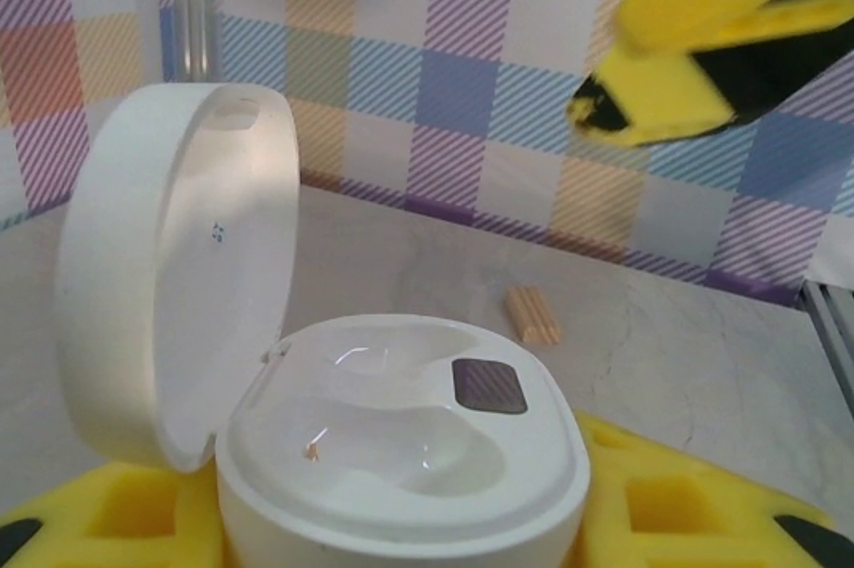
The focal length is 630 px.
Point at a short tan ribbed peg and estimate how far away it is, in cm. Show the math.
Location: (535, 315)
Opposite edges: (511, 326), (549, 307)
Span in pixels = sqrt((549 - 511)**2 + (326 - 307)**2) = 42 px
Actual span ~ 3.6 cm
Distance = focal length * actual span / span in pixels = 630 * 3.6 / 42 = 54.0 cm
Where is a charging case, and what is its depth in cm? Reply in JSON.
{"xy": [401, 444], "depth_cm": 6.3}
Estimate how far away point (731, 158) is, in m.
0.628
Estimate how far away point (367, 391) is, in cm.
7.3
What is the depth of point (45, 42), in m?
0.602
